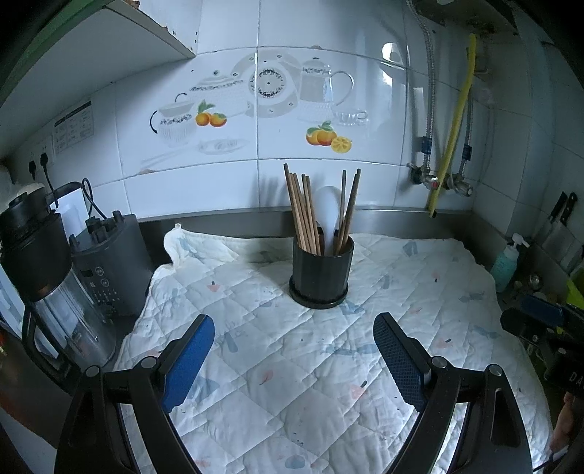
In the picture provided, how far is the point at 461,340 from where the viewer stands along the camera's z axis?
0.303 meters

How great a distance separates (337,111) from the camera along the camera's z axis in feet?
1.287

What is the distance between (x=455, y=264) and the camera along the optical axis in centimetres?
47.9

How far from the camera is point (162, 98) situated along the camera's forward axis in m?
0.323

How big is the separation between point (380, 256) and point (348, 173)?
21.3 centimetres

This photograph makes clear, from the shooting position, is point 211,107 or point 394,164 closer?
point 211,107

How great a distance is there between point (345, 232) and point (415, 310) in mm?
206

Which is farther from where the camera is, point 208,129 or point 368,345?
point 208,129

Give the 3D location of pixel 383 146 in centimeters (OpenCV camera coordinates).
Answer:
(20.6, -24.3, 44.1)

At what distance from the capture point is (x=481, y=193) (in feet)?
1.640

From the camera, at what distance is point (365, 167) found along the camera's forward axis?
46.7 cm

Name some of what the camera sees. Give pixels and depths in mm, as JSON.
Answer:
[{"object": "tiled wall", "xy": [226, 175], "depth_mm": 443}, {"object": "white spoon", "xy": [329, 208], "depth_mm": 412}, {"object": "quilted white cloth", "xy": [292, 365], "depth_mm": 296}]

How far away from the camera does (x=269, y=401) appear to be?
0.805 ft

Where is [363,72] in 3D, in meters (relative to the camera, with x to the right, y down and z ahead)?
(0.150, -0.382, 0.344)

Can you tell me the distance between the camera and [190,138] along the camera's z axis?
1.267 feet

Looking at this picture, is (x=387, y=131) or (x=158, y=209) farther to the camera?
(x=158, y=209)

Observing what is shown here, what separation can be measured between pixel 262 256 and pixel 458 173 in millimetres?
556

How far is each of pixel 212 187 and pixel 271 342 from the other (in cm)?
33.7
